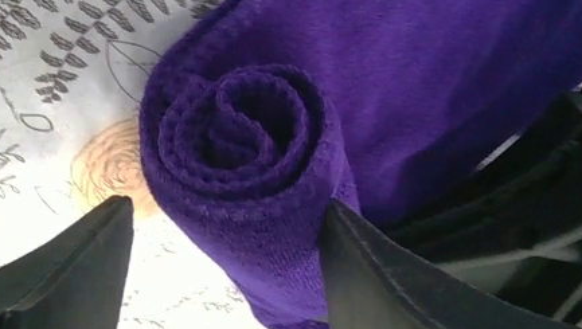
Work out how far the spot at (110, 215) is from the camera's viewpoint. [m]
Around 0.124 m.
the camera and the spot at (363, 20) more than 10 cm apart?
Yes.
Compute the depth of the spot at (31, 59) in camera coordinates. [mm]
Around 132 mm.
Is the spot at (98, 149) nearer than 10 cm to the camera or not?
No.
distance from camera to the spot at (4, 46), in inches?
Around 5.0 in.
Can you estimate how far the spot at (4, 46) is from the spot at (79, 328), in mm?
Around 70 mm.
